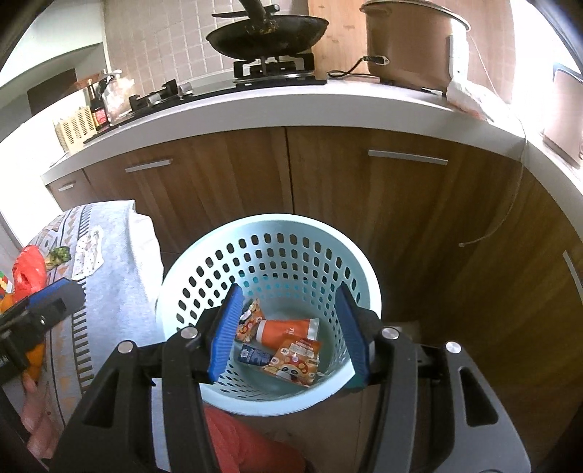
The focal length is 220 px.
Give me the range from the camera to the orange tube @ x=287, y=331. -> about 40.2 cm
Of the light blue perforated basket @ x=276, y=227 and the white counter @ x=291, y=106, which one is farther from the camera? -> the light blue perforated basket
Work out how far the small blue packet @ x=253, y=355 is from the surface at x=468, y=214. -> about 50.9 cm
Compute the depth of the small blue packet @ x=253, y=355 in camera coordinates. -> about 36.8 cm
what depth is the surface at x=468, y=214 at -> about 35.6 cm
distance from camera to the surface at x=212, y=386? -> about 18.5 cm
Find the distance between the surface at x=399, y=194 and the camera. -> about 36.4 cm
